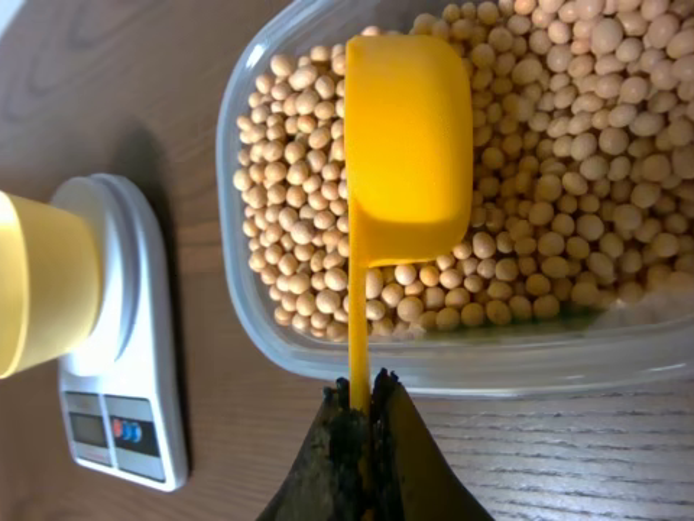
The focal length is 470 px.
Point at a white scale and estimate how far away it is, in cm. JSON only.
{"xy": [117, 374], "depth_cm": 31.9}
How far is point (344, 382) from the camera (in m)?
0.092
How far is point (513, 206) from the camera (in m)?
0.132
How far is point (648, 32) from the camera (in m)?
0.114
